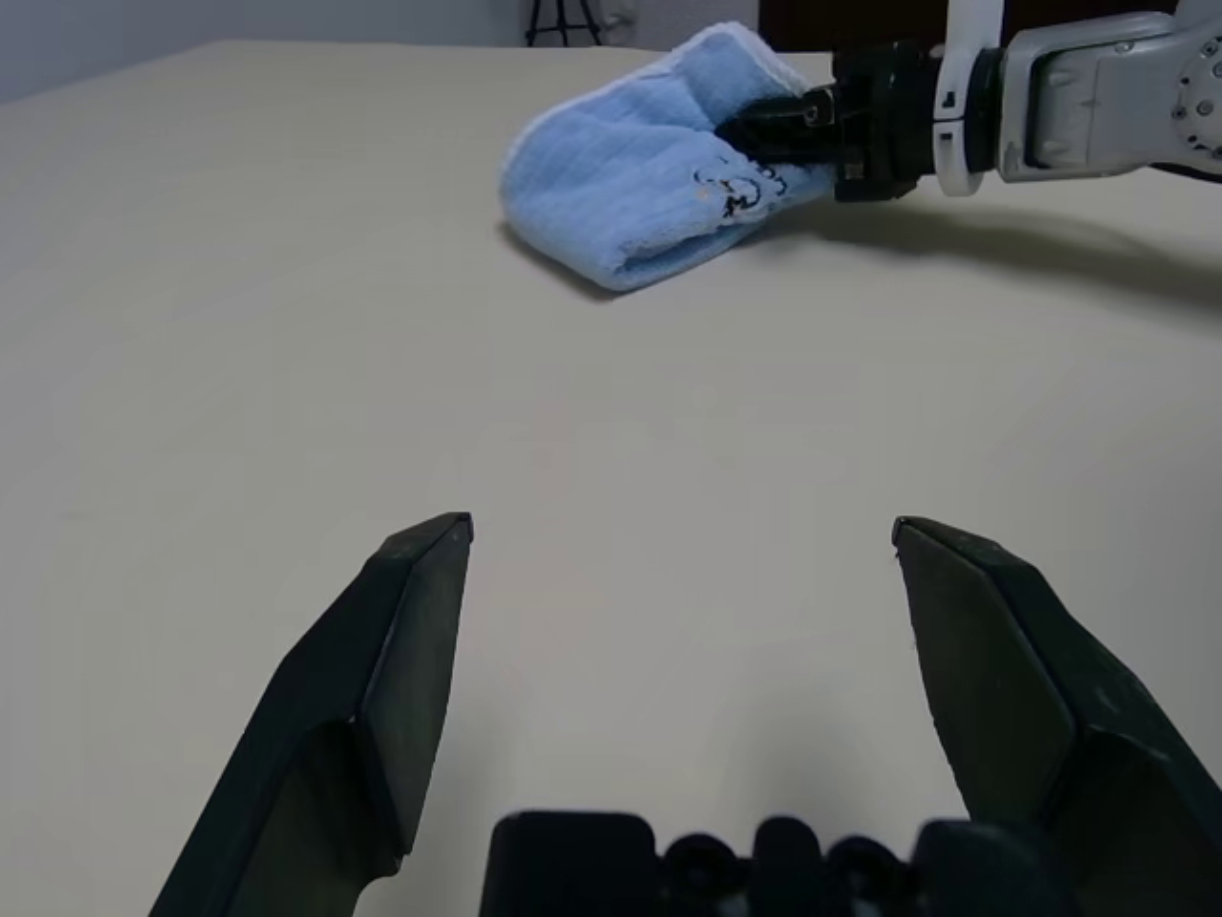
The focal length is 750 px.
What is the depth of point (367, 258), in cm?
38.8
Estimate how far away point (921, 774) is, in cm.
16.7
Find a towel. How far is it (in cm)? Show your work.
Position in the image: (621, 186)
Opposite edges: (620, 80), (712, 256)
Span in pixels = √((712 − 620)² + (256 − 80)²) = 199 px
Actual span ≈ 9.4 cm
Distance from the camera = focal length × actual span / span in pixels = 750 × 9.4 / 199 = 35.4 cm
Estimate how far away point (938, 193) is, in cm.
40.7
